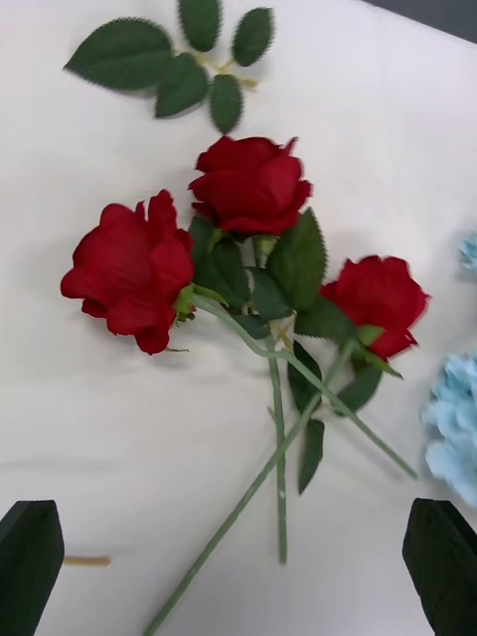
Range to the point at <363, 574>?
32.6 centimetres

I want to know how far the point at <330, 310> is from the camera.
26.8 centimetres

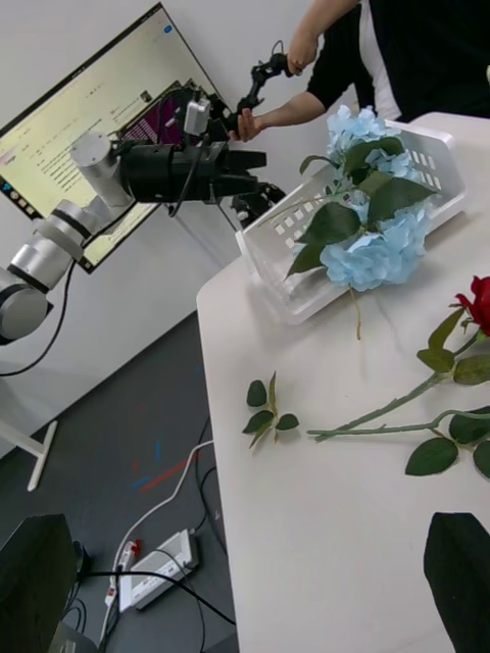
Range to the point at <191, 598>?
138.4 centimetres

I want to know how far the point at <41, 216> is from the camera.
174.3 centimetres

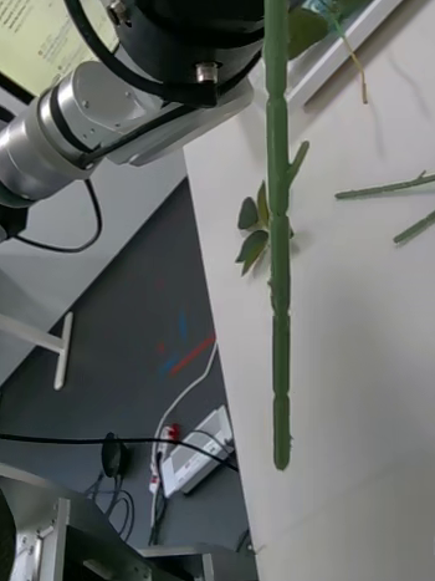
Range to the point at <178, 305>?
229.6 centimetres

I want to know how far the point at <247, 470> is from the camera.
45.9 centimetres

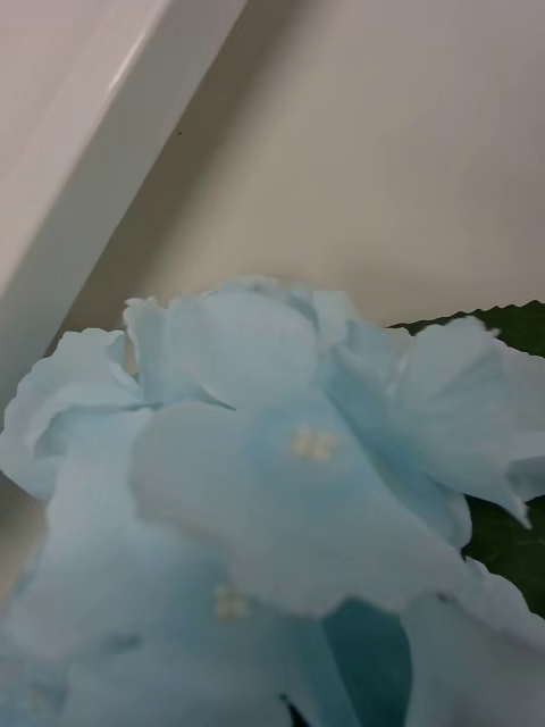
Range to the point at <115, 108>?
9.8 centimetres

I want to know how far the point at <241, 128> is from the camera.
13.9 centimetres

